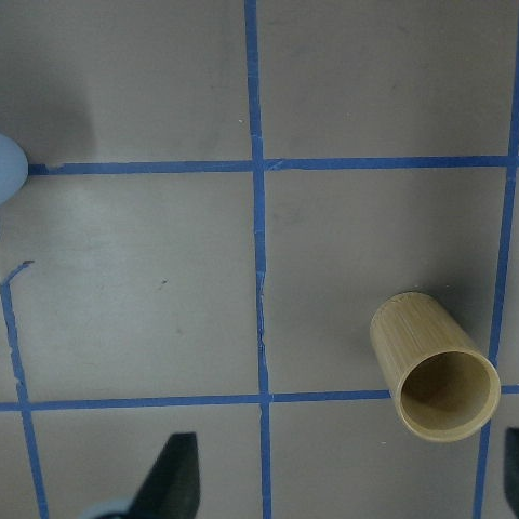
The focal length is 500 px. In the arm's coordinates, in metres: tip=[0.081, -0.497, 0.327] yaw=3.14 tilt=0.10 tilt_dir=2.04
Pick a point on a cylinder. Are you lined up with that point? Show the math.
Cylinder: at (443, 384)
Spot straight below the gripper: (307, 252)
Offset right in the image ≈ 0.117 m
Offset up in the image ≈ -0.114 m
Image right, in the arm's axes = (cos(yaw), sin(yaw)) = (cos(3.14), sin(3.14)) = (-1.000, 0.002)
Image up, in the arm's axes = (-sin(yaw), cos(yaw)) = (-0.002, -1.000)
Move = offset right * image right + offset up * image up = 0.117 * (-1.000, 0.002) + (-0.114) * (-0.002, -1.000) = (-0.117, 0.114) m
New position = tip + move = (0.081, -0.497) + (-0.117, 0.114) = (-0.036, -0.383) m
Length of the move = sqrt((-0.117)^2 + 0.114^2) = 0.163 m
Lined up (within 0.02 m)? 0.163 >= 0.02, so no
